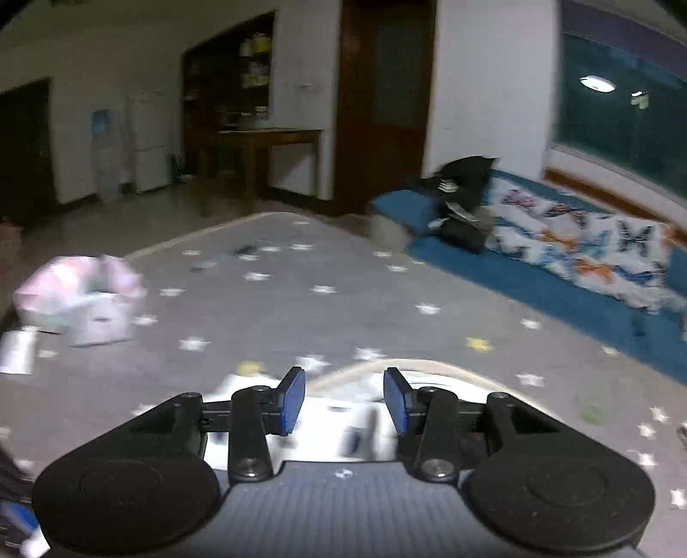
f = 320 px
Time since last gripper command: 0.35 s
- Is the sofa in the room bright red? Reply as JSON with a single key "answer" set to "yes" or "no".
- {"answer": "no"}
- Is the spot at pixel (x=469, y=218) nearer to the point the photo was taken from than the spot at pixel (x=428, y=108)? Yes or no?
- Yes.
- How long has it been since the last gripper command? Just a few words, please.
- 0.35 s
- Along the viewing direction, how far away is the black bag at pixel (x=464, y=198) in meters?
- Approx. 1.37 m.
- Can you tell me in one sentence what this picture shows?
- A black gripper with blue-tipped fingers is held over a grey surface patterned with stars, in a room with a blue sofa, a wooden table and a dark doorway behind.
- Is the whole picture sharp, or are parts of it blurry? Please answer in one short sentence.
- Parts of it are blurry, including the pink and white item on the left.
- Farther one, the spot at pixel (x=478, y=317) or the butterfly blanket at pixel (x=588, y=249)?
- The butterfly blanket at pixel (x=588, y=249).
